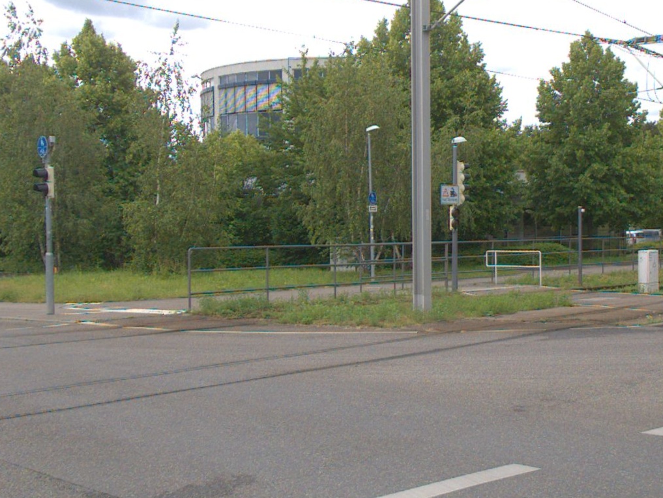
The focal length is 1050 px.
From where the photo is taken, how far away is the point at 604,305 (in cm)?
2276

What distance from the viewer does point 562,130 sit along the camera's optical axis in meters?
52.9

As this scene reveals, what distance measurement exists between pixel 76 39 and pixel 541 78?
78.6ft

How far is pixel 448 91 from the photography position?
4673 cm

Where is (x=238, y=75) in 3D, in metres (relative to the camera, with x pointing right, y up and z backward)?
(-6.08, 10.88, -69.99)

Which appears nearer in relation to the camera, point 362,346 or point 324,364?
point 324,364

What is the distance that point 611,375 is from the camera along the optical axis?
11.5 metres

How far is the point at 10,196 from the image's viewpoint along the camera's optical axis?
1645 inches

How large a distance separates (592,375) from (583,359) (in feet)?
4.76

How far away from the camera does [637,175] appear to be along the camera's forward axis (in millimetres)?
50382

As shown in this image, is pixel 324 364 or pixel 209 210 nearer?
pixel 324 364

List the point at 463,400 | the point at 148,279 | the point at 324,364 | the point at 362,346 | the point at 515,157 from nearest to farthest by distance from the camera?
the point at 463,400 → the point at 324,364 → the point at 362,346 → the point at 148,279 → the point at 515,157

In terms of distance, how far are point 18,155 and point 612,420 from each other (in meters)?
36.1

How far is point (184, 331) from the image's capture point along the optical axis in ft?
62.3

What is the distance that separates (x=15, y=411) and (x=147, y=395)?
1.35 meters

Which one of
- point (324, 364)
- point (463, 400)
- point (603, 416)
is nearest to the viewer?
point (603, 416)

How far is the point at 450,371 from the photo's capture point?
12166mm

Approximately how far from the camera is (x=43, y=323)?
69.5 ft

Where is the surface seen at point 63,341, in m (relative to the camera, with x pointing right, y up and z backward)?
(-4.34, -1.44, -17.64)

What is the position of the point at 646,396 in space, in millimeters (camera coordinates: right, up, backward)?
(3016, -1347, -9881)

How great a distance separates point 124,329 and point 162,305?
20.6ft

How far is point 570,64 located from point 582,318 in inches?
1373

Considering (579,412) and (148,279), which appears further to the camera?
(148,279)
